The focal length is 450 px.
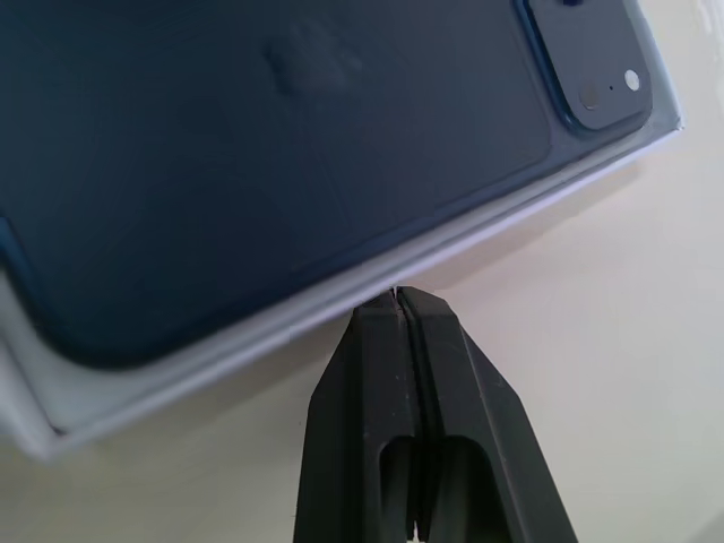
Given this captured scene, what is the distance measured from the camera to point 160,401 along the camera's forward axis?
0.262ft

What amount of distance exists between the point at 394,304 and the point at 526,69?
75 mm

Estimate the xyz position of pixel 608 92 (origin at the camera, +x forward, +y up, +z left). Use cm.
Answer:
(12.4, 5.0, -7.1)

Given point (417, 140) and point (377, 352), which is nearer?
point (377, 352)

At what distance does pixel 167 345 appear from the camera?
7.8 cm

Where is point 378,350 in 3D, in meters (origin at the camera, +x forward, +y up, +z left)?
(0.069, -0.012, -0.003)

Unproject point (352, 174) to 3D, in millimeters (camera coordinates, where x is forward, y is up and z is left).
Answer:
(90, 19, 1)

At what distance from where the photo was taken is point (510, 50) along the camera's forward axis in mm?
111

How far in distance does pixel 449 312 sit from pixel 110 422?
6.2cm

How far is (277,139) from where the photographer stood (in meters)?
0.085

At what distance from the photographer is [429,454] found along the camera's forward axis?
0.197 feet

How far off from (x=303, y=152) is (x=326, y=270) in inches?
0.93

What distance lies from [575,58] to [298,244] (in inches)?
3.71

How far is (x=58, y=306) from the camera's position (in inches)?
2.86

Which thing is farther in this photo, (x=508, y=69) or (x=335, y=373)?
(x=508, y=69)

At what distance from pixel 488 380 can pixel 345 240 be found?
3.8 centimetres

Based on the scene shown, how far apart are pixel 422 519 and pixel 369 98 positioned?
0.256 ft

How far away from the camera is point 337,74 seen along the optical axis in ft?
0.298

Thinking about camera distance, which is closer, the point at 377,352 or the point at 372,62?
the point at 377,352

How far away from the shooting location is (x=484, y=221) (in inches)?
4.20

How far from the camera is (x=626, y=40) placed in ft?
0.417
